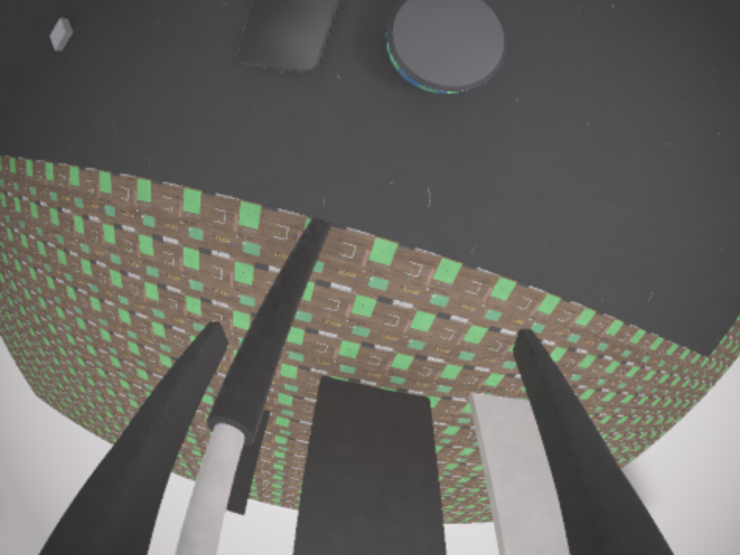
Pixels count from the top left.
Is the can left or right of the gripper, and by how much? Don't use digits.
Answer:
Right forty-four millimetres.
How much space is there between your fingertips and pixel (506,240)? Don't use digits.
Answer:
Two hundred twenty-six millimetres.
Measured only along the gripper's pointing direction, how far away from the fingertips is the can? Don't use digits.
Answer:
One hundred fifty-three millimetres.
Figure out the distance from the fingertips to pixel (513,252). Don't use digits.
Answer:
Two hundred thirty-four millimetres.
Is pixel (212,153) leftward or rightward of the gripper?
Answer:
Left.
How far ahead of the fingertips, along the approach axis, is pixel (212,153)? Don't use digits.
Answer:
One hundred eighty-three millimetres.
